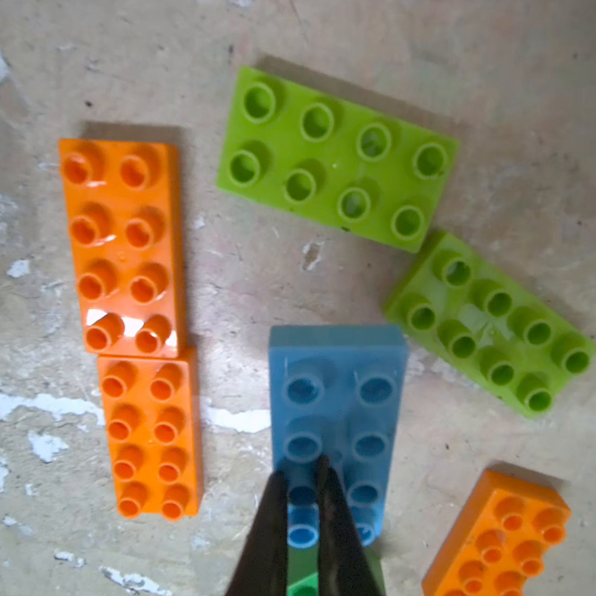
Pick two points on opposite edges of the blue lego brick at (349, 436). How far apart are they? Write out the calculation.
Actual size ≈ 3.0 cm
Edge pixels: (272, 437), (394, 436)
Size in pixels = √((394 − 272)² + (437 − 436)²) = 122 px
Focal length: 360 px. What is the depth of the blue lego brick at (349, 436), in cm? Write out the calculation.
Depth = focal length × actual size ÷ size in pixels = 360 × 3.0 ÷ 122 = 8.9 cm
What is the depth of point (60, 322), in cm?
12.9
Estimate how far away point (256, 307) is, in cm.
12.6
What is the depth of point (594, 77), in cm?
10.3
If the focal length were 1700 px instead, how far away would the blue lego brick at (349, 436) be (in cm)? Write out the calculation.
Depth = focal length × actual size ÷ size in pixels = 1700 × 3.0 ÷ 122 = 41.8 cm
